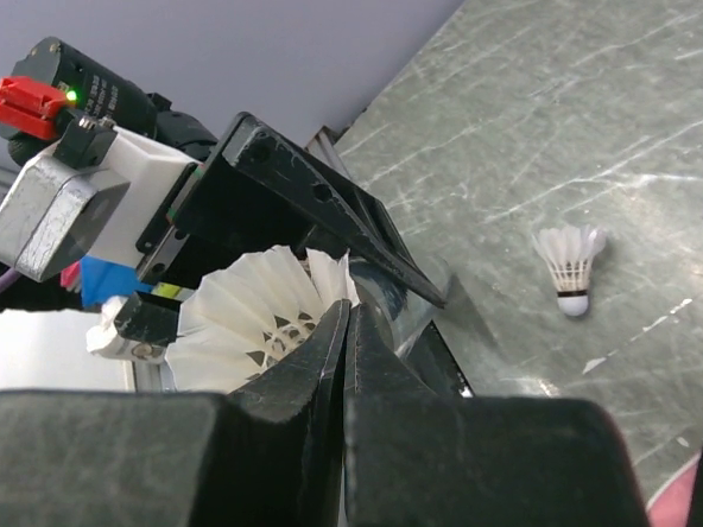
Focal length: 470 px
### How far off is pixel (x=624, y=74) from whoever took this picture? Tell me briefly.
Roughly 47.6 cm from the viewpoint.

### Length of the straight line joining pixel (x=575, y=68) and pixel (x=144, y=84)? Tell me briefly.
~55.2 cm

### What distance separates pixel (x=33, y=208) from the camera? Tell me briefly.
I'd estimate 16.3 cm.

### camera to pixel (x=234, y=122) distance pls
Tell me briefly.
The camera is 20.0 cm from pixel (x=234, y=122).

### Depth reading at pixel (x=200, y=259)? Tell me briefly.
Roughly 24.1 cm.

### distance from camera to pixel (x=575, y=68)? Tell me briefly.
Approximately 51.5 cm.

